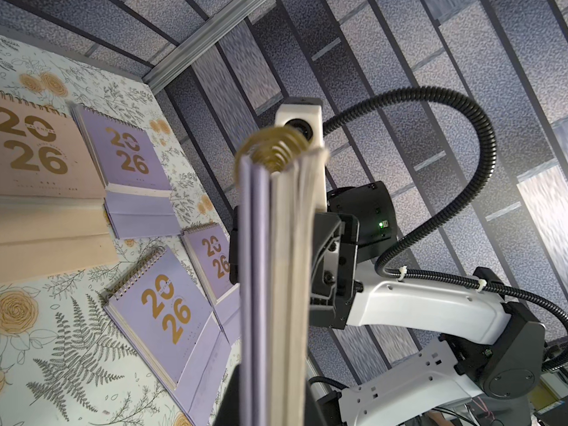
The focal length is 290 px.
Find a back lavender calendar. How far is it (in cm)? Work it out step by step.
Location: (158, 309)
Endpoints: (133, 274), (219, 385)
Size in the image = √((219 - 133)² + (385 - 274)²) = 140 px
Real size ≈ 21.6 cm
Distance from the camera = focal length · real size / size in the image = 290 · 21.6 / 140 = 44.7 cm
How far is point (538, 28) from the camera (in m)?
0.590
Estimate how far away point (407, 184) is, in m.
0.697
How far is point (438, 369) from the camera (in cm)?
40.2
